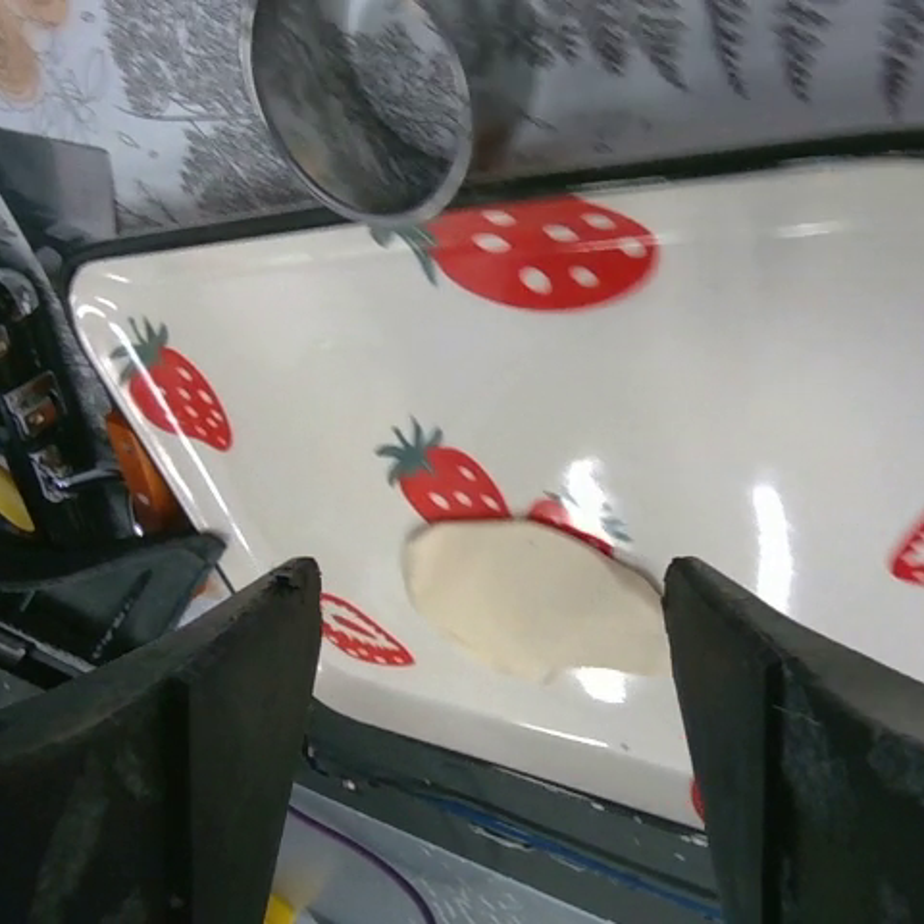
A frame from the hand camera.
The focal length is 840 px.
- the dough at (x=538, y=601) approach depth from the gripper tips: 80 mm.
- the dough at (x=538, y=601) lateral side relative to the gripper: Right.
